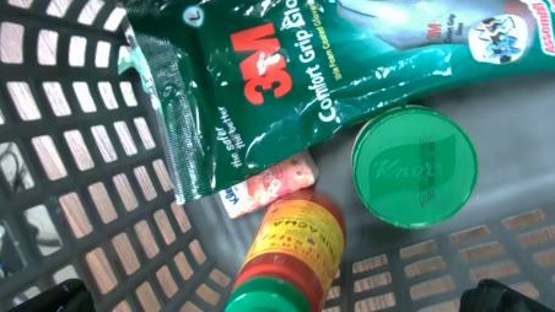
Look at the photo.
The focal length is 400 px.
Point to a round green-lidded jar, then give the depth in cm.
414,168, 21.4 centimetres
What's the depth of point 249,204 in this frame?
29.9 centimetres
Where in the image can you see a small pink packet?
264,188
